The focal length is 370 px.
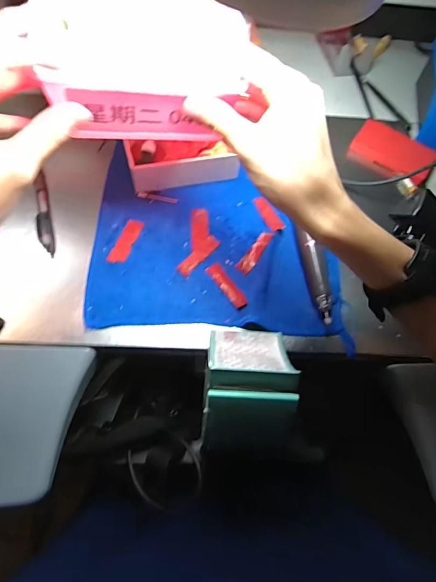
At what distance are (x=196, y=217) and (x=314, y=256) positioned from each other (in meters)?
0.144

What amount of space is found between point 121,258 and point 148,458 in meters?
0.230

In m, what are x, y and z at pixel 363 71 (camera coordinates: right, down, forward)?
(0.235, -0.354, 0.602)

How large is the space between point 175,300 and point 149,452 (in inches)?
7.10

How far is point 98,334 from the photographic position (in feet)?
2.107

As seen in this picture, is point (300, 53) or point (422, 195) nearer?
point (422, 195)

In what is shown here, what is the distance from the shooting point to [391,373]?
1.290 feet

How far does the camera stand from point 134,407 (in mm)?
450

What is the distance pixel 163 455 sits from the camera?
16.77 inches

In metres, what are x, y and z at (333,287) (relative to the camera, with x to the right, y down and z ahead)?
(0.129, -0.004, 0.415)

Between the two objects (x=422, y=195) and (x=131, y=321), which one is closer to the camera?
(x=422, y=195)

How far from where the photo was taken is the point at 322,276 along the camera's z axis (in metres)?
0.404

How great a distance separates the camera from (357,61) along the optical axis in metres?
0.596

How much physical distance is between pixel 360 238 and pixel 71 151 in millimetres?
660

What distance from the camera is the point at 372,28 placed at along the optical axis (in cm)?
62.3

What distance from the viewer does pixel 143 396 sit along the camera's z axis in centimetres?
45.4

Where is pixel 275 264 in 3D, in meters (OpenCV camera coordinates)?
(0.066, -0.030, 0.427)

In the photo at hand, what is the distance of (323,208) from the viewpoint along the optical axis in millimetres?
266

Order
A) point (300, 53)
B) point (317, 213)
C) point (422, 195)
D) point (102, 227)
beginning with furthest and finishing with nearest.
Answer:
point (300, 53), point (102, 227), point (422, 195), point (317, 213)

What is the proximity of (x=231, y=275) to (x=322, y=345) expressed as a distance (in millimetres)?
124

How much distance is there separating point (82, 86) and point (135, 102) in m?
0.039

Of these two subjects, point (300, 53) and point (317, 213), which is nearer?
point (317, 213)

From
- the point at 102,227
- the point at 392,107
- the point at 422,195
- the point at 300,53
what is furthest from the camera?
the point at 300,53
